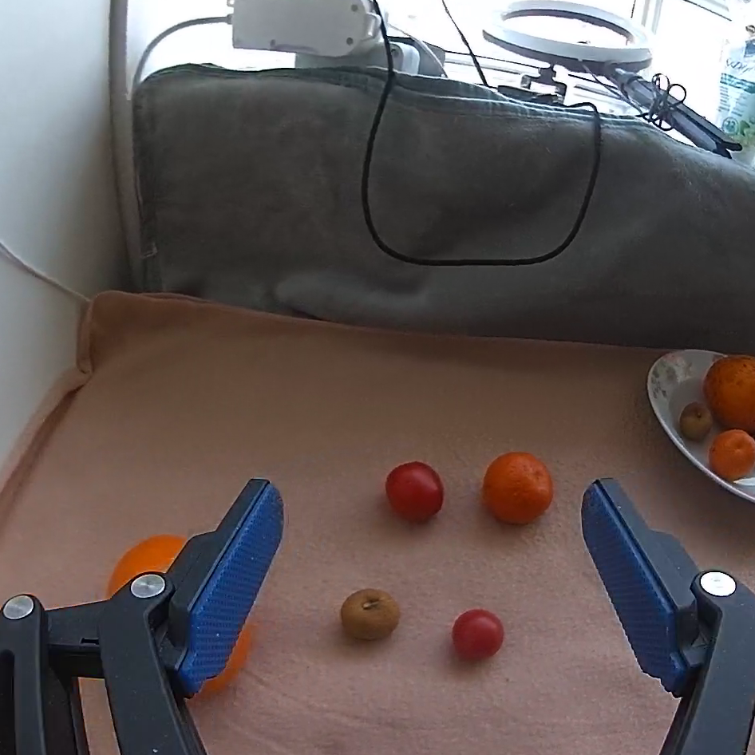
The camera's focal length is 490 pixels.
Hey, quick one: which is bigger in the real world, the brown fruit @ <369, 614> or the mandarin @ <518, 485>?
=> The mandarin
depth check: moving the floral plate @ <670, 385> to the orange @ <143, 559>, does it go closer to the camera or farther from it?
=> Closer
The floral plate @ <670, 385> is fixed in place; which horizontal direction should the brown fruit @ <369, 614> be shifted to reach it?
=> Right
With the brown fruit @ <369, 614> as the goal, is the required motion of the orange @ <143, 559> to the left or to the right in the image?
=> Right
